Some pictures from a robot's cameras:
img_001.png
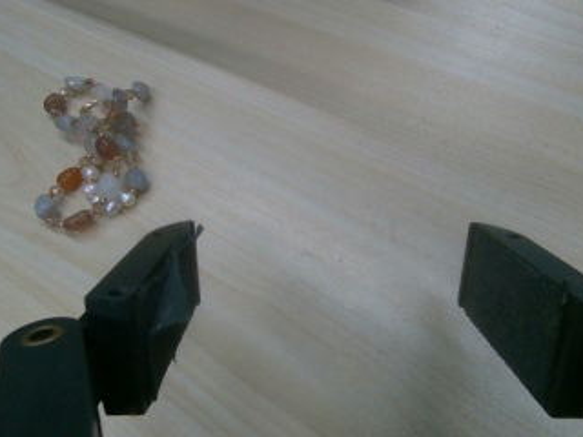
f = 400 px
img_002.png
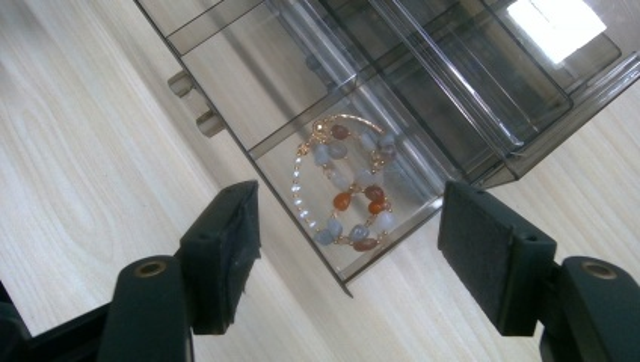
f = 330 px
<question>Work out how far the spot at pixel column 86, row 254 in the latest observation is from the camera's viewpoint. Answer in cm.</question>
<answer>21.8</answer>
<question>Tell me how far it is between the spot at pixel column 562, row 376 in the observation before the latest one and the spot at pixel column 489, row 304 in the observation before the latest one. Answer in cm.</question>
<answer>2.0</answer>
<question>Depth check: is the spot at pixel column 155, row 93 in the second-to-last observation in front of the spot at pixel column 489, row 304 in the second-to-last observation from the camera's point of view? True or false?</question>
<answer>False</answer>
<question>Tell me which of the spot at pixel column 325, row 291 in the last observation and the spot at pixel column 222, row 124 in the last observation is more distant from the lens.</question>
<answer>spot at pixel column 325, row 291 in the last observation</answer>
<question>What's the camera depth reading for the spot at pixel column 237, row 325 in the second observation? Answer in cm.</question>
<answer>21.5</answer>
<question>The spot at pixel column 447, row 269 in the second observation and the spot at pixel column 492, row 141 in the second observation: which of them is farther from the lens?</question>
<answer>spot at pixel column 447, row 269 in the second observation</answer>
